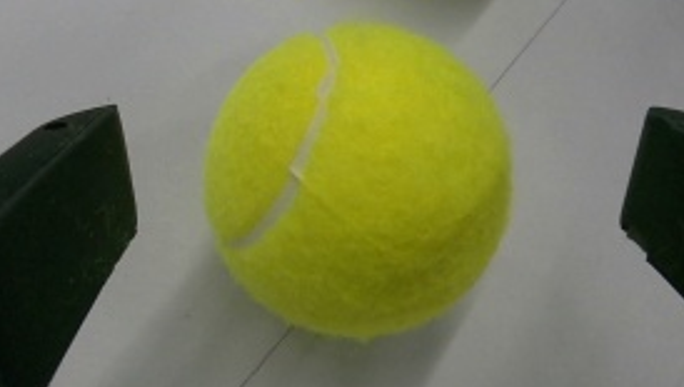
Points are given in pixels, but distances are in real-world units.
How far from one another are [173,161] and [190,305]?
0.134ft

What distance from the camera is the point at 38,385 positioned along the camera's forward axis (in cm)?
7.0

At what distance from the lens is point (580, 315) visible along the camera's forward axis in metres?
0.15

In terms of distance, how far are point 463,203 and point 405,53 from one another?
29 mm

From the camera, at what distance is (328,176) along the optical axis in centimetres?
8.9

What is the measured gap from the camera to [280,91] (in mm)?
95

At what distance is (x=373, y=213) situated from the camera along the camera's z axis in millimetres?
89

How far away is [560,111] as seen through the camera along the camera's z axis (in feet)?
0.60

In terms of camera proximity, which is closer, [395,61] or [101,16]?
[395,61]

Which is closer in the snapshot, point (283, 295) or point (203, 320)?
point (283, 295)

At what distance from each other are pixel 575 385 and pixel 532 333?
0.66 inches

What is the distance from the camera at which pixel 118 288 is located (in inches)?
5.29

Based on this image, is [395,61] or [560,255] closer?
[395,61]

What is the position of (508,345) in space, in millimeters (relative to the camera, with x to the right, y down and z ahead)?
(45, 41, 146)

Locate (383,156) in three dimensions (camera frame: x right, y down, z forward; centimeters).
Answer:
(0.7, -0.6, 8.9)

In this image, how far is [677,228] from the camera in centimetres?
8.2

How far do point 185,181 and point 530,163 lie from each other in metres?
0.10

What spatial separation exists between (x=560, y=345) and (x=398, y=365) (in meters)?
0.05

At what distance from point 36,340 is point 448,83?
0.248ft

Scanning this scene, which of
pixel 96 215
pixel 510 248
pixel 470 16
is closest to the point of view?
pixel 96 215

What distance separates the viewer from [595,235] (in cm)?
16.5

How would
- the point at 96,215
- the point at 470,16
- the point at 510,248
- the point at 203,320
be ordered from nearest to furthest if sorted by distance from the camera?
the point at 96,215
the point at 203,320
the point at 510,248
the point at 470,16

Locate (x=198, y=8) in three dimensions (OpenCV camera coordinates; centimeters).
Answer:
(-4.6, -6.0, 17.3)
